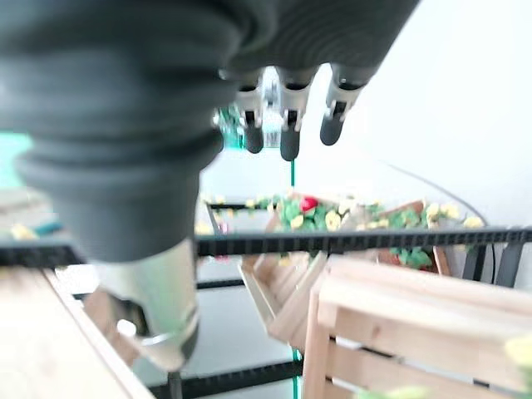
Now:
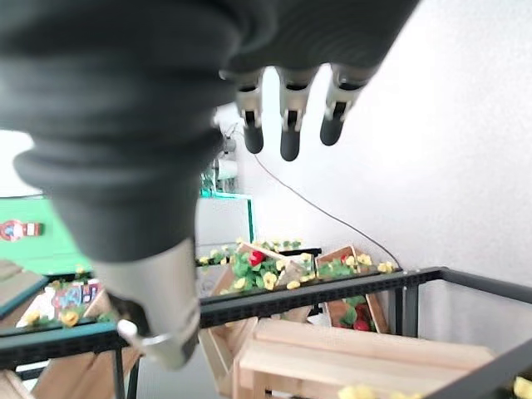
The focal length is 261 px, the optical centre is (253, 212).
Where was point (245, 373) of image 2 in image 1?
[325, 307]
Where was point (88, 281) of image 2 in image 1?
hidden
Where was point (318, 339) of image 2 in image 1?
[415, 283]
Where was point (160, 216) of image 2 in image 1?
on the gripper
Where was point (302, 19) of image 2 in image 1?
on the gripper
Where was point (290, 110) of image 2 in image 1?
on the gripper
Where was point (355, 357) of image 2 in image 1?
[474, 306]
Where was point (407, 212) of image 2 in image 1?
[511, 157]
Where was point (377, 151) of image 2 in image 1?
[477, 81]
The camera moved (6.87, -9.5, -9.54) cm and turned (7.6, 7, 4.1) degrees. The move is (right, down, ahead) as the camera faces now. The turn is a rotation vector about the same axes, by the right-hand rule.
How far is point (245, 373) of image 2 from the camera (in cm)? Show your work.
In image 1: (325, 307)
Lens distortion: small
Corrected for the turn = (325, 307) rotated by (-7.6, -7, -4.1) degrees = (303, 340)
Parallax in x = 303 − 245 = 58 px
Pixels from centre = 303 − 253 = 50 px
Depth = (focal length × move right − pixels from centre × move ahead) ÷ parallax = (261 × 6.87 − 50 × (-9.54)) ÷ 58 = (1793.07 − (-477)) ÷ 58 = 2270.07 ÷ 58 = 39.1 cm
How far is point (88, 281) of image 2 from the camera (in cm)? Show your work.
In image 1: hidden, so can't triangulate
Depth ≈ 91.6 cm
